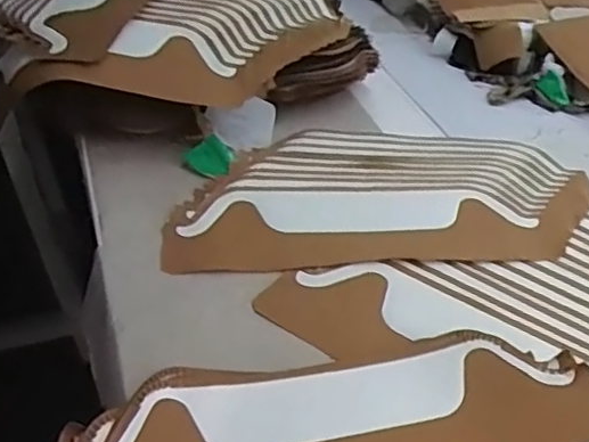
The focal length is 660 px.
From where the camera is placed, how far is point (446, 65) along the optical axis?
1.053m

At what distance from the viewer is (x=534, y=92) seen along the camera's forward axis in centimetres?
95.5

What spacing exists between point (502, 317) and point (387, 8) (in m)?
0.793

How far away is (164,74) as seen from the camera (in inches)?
32.28

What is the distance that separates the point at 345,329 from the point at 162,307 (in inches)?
6.63

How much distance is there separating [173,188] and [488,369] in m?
0.405

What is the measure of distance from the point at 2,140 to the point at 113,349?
0.731 meters

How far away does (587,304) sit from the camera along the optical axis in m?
0.613

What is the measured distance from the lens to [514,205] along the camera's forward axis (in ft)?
2.425

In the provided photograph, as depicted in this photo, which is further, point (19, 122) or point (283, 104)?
point (19, 122)

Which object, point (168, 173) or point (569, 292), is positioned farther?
point (168, 173)

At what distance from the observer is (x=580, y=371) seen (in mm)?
512

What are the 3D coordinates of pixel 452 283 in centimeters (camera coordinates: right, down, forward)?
(15.6, 6.1, 63.4)

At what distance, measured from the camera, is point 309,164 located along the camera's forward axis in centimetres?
80.9

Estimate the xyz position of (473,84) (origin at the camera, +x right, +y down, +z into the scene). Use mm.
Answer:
(271, -203, 995)

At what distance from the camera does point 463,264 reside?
65.3cm

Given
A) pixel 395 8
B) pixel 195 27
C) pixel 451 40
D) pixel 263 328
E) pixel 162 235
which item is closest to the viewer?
pixel 263 328

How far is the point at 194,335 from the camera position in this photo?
0.581 metres

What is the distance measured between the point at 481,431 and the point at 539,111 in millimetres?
581

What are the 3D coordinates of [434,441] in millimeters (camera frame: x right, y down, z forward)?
(108, 171, 491)

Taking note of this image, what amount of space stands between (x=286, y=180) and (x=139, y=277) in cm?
21.9

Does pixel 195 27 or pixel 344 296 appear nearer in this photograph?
pixel 344 296

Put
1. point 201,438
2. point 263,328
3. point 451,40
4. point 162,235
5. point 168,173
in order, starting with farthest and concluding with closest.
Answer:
point 451,40 → point 168,173 → point 162,235 → point 263,328 → point 201,438
